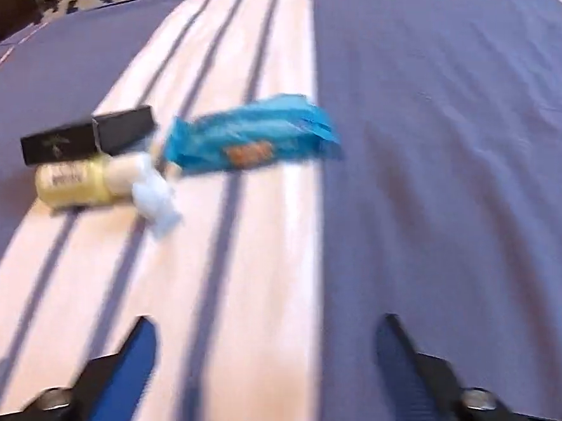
(1) If a box is put right beside the blue wrapper at <253, 135> on its right-hand side in the picture, is it horizontally closer to the yellow bottle at <72, 183> than the blue wrapper at <253, 135> is?
Solution: no
(2) If the photo is revealed on screen with a downward wipe, which of the blue wrapper at <253, 135> or the small crumpled white scrap at <155, 200> shows up first?
Solution: the blue wrapper
(3) With the gripper at the image centre, which of its sides is less likely to bump the black box at <86, 134>, left or right?
Solution: right
(4) Of the blue wrapper at <253, 135> or the small crumpled white scrap at <155, 200>, which one would someone be wrong to call the one on the right in this photo?
Solution: the small crumpled white scrap
(5) Sorting the image centre and the black box at <86, 134> by x ascending, which comes first, the centre or the object?
Solution: the object
